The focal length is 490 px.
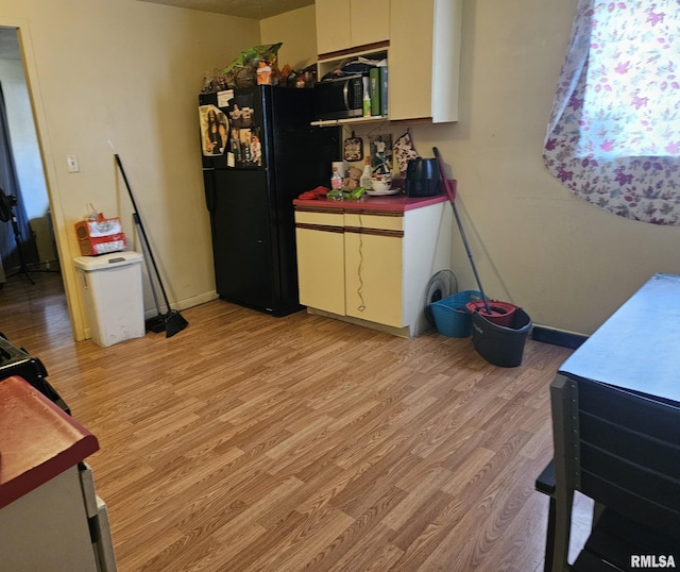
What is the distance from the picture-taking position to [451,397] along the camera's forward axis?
8.27ft

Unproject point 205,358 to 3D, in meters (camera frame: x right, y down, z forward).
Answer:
(-0.85, 0.46, 3.08)

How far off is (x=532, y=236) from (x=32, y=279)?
16.4 feet

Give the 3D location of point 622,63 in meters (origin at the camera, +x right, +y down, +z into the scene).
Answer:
(1.45, -1.15, 2.51)

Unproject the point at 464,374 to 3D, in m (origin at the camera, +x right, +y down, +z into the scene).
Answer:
(0.71, 0.50, 2.75)

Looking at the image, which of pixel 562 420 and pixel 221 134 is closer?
pixel 562 420

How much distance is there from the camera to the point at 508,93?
2.98 meters

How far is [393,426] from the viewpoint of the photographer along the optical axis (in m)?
2.28

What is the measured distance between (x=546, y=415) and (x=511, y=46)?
213 cm

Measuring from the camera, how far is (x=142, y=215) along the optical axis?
371 cm

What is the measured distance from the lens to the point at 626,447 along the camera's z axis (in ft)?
2.81

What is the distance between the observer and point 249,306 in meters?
4.00

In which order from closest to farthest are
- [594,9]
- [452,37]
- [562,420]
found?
[562,420]
[594,9]
[452,37]

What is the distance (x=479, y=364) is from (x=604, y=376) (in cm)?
194

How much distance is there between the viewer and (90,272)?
10.4ft

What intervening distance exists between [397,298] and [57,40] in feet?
8.99

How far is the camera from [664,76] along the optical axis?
2402mm

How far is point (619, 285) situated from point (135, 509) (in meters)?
2.70

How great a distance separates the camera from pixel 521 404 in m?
2.43

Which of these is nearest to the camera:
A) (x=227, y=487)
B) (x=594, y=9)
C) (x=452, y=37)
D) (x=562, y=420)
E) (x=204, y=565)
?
(x=562, y=420)

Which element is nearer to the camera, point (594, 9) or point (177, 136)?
point (594, 9)

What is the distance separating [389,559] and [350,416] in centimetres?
85

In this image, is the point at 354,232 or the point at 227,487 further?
the point at 354,232
